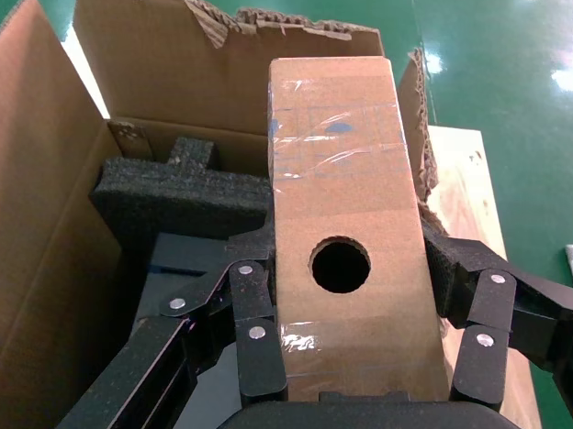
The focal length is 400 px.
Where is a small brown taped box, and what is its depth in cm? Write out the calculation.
Position in the image: (339, 172)
Endpoints: (276, 241), (420, 221)
Span in the image = √((420 - 276)² + (241 - 221)²) = 145 px
True span ≈ 4.8 cm
Depth = focal length · true span / span in the image = 400 · 4.8 / 145 = 13.2 cm
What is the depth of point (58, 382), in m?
0.373
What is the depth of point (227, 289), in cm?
11.5
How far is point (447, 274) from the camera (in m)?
0.123
